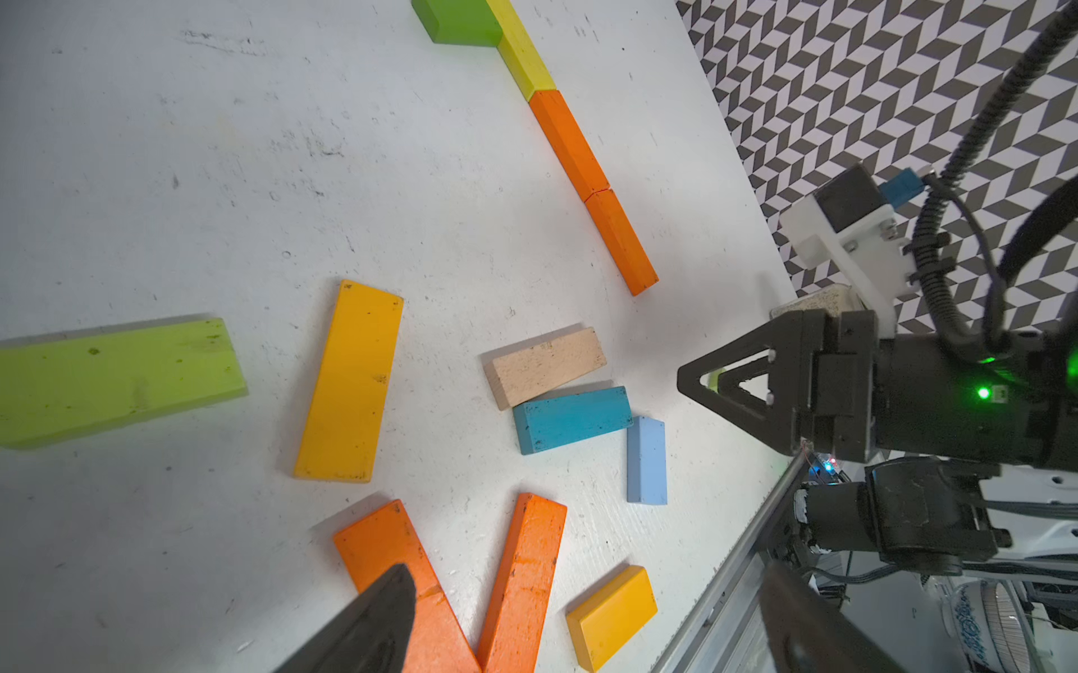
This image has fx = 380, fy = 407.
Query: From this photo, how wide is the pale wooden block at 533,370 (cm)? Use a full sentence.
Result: The span of the pale wooden block at 533,370 from edge to edge is 2.9 cm.
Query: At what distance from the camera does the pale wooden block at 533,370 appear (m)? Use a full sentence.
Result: In this image, the depth of the pale wooden block at 533,370 is roughly 0.246 m.
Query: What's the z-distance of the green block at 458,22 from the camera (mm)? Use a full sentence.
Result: Measured from the camera, the green block at 458,22 is 279 mm away.
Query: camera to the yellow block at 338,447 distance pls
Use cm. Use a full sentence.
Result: The camera is separated from the yellow block at 338,447 by 16.9 cm.
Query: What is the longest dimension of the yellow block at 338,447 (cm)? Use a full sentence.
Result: At its longest, the yellow block at 338,447 measures roughly 8.8 cm.
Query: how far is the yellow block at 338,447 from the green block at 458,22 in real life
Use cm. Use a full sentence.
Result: The distance from the green block at 458,22 to the yellow block at 338,447 is 29.3 cm.
